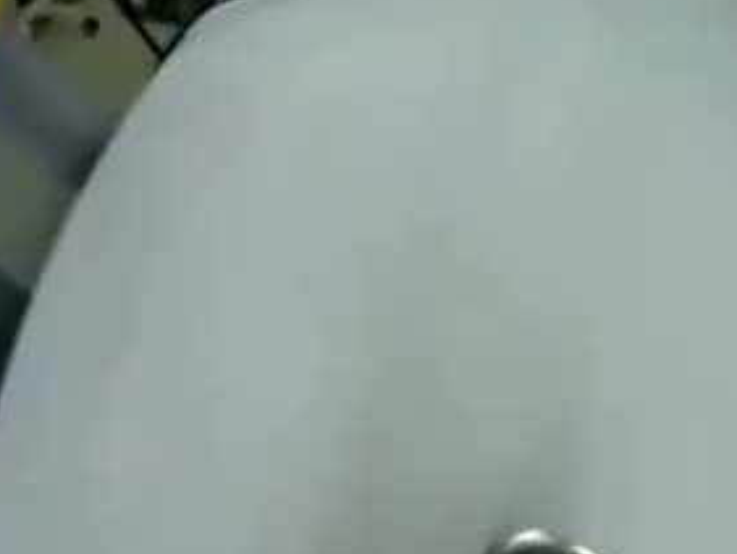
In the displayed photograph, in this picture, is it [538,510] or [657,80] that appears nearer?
[538,510]

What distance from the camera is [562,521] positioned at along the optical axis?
17.0 cm

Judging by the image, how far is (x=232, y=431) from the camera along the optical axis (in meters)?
0.204

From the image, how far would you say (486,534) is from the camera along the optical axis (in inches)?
6.81

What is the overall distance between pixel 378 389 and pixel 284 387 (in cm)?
3.7

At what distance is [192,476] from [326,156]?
0.475ft

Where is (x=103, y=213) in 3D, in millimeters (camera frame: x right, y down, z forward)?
(-138, -36, 261)

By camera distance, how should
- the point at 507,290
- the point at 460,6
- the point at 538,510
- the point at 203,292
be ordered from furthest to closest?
1. the point at 460,6
2. the point at 203,292
3. the point at 507,290
4. the point at 538,510

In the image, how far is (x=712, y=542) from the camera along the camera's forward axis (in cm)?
15.5

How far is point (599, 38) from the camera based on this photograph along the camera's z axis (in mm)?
261

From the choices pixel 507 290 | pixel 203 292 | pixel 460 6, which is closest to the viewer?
pixel 507 290

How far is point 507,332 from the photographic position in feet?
0.662

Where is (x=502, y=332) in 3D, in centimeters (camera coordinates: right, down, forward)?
(5.0, 2.0, 20.2)

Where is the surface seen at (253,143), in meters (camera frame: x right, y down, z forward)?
(-0.058, -0.064, 0.260)

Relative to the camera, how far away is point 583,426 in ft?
0.599

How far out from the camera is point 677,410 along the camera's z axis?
0.178 m

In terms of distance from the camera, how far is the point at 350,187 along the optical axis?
9.42 inches

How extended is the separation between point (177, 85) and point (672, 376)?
0.947 feet

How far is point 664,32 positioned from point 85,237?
1.056 ft

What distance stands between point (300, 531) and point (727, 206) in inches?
8.85

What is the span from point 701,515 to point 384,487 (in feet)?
0.386
